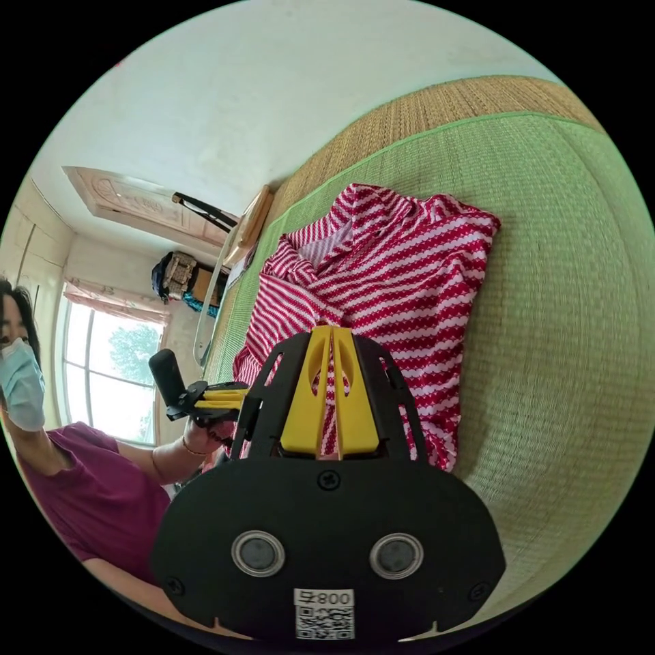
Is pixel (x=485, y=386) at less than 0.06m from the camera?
Nope.

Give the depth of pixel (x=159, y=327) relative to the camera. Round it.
2.32m.

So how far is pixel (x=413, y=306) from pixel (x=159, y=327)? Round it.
3.52m.

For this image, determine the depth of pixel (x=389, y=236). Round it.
0.21m.

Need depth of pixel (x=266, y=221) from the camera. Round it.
0.70m.

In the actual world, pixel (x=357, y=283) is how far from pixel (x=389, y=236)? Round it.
0.07m.

